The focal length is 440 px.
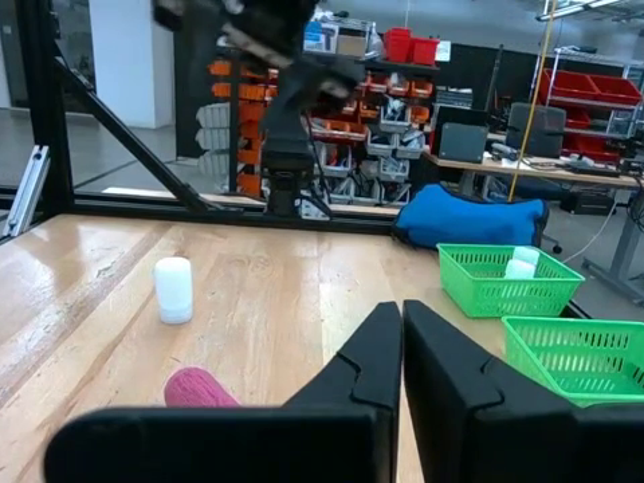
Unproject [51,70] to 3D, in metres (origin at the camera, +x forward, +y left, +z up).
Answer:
(0.664, 0.394, 0.251)

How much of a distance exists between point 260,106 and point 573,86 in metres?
2.768

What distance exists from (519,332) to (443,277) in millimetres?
173

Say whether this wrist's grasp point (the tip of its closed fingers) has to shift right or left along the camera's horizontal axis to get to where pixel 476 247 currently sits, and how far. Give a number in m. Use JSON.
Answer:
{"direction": "right", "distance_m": 0.191}

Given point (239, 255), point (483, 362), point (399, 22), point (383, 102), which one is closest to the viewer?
point (483, 362)

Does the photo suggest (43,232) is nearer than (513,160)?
Yes

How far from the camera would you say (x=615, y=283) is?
105.51 inches

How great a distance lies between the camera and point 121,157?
12.395 ft

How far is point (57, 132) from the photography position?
69.7 centimetres

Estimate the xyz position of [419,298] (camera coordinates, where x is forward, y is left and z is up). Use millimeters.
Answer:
(544, -125, -73)

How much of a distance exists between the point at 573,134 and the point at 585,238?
2.847ft

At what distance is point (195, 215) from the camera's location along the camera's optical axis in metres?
0.747

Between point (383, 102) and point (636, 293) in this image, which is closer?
point (383, 102)

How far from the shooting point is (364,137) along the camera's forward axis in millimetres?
2275

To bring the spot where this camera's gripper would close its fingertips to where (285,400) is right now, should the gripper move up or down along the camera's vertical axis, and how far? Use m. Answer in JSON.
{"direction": "down", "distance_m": 0.109}

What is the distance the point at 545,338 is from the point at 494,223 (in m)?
0.283

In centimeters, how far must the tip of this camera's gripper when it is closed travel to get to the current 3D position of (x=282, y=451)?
7.6

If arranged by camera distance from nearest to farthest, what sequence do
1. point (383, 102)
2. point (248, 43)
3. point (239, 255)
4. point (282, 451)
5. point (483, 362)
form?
point (282, 451) < point (483, 362) < point (248, 43) < point (239, 255) < point (383, 102)

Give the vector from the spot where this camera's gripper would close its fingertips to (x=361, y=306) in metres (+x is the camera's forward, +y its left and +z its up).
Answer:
(0.403, -0.028, -0.058)

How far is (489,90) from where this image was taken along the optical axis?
169.06 inches

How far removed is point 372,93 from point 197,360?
2.056m

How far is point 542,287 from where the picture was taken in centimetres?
48.2

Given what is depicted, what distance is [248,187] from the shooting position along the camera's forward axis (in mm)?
2814

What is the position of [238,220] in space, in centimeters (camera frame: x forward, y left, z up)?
(75.2, 14.1, 3.5)

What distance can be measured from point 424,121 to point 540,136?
1128 millimetres

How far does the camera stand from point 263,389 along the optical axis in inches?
14.30

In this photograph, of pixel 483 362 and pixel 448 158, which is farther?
pixel 448 158
